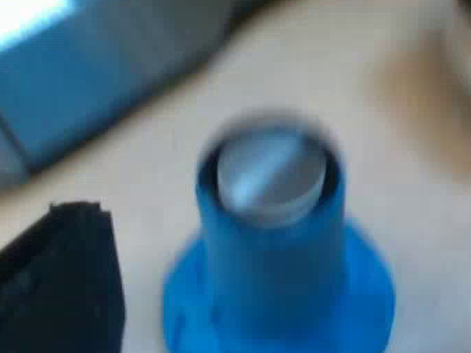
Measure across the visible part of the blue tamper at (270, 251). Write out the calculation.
Real size ≈ 4.4 cm
Endpoints: (184, 251), (374, 251)
Size in the image = 374 - 184 = 190 px
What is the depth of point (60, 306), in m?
0.099
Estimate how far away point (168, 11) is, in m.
0.210
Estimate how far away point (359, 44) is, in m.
0.252
